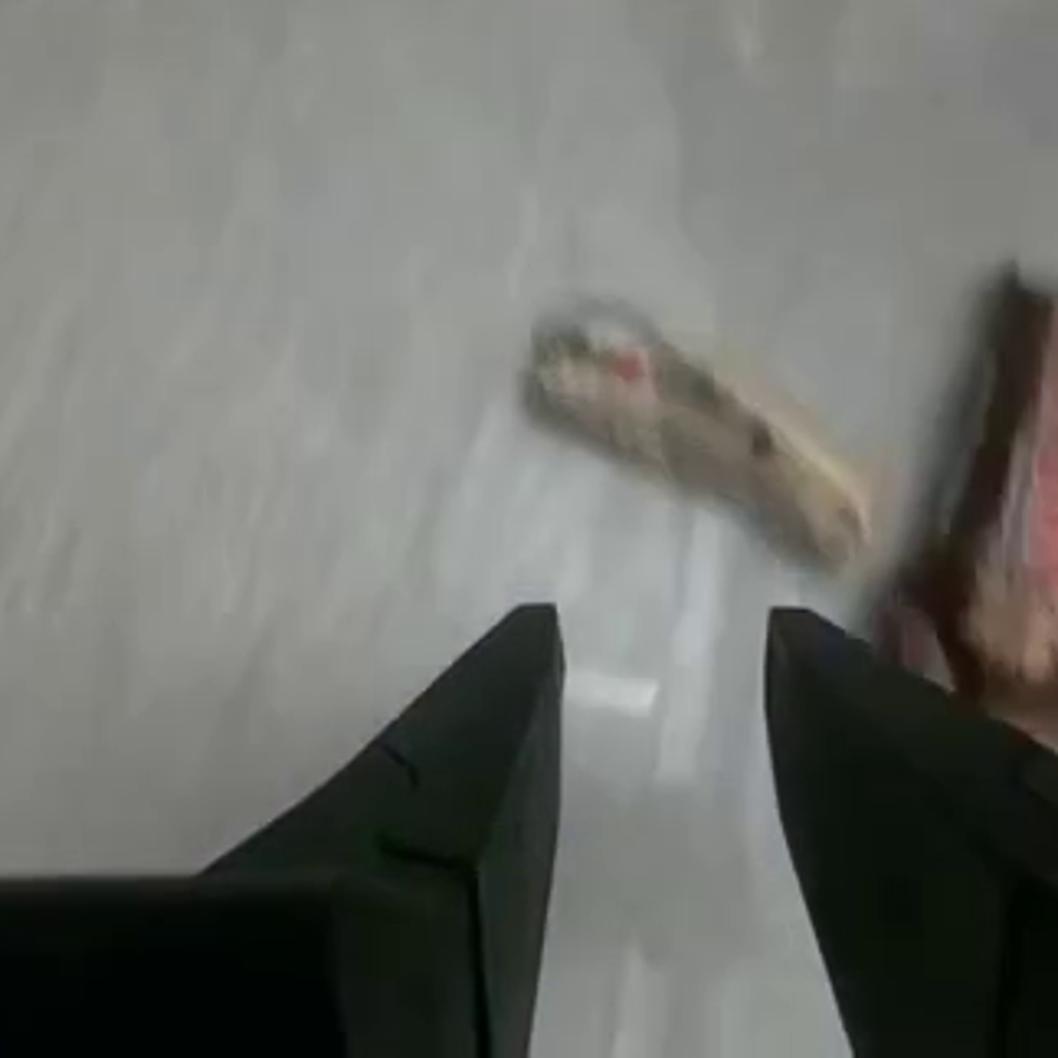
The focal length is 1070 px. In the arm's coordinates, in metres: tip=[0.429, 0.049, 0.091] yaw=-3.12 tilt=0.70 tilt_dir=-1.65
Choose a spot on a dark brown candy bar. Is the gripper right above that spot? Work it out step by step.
Dark brown candy bar: at (1020, 581)
Where the gripper would land: (575, 740)
Gap right in the image ≈ 0.079 m
Gap up in the image ≈ 0.027 m
Image right, in the arm's axes = (cos(yaw), sin(yaw)) = (cos(-3.12), sin(-3.12)) = (-1.000, -0.022)
Image up, in the arm's axes = (-sin(yaw), cos(yaw)) = (0.022, -1.000)
Move = gap right × image right + gap up × image up = 0.079 × (-1.000, -0.022) + 0.027 × (0.022, -1.000) = (-0.078, -0.029) m
New position = tip + move = (0.429, 0.049) + (-0.078, -0.029) = (0.351, 0.020) m
Distance to move = √((-0.078)² + (-0.029)²) = 0.083 m
Lined up (within 0.02 m)? 0.083 ≥ 0.02, so no
